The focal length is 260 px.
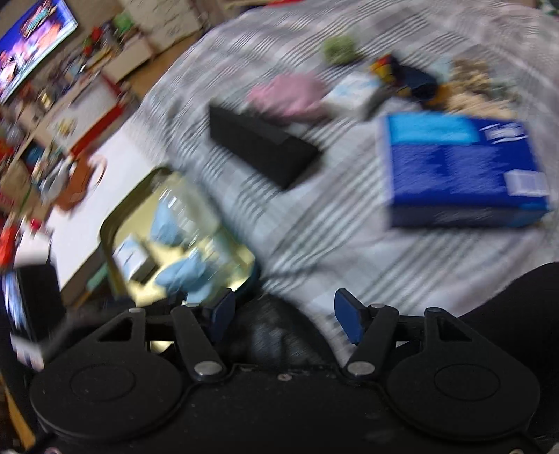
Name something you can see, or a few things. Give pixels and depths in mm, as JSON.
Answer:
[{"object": "pink cloth", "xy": [290, 94], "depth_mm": 285}, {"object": "black box", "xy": [262, 150], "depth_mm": 267}]

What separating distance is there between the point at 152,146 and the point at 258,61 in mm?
312

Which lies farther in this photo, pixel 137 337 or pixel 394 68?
pixel 394 68

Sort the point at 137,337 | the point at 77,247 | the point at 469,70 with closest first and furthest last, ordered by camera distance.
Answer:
1. the point at 137,337
2. the point at 469,70
3. the point at 77,247

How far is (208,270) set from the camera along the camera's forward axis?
30.8cm

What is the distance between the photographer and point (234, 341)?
10.03 inches

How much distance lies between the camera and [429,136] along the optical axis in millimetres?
184

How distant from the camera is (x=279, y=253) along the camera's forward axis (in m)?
0.28

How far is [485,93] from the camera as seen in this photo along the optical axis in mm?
237

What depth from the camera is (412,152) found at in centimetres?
18.5

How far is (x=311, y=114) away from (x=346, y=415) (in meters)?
0.30

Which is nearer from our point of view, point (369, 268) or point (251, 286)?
point (369, 268)

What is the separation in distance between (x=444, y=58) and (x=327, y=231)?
0.38 metres

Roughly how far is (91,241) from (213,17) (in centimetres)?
237.9

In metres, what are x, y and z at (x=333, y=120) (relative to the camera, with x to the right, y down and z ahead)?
(0.058, -0.136, 0.300)

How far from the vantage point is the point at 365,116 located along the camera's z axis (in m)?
0.28

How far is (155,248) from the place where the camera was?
38.3 cm

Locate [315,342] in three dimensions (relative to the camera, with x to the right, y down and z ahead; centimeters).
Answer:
(2.8, 10.9, 23.8)
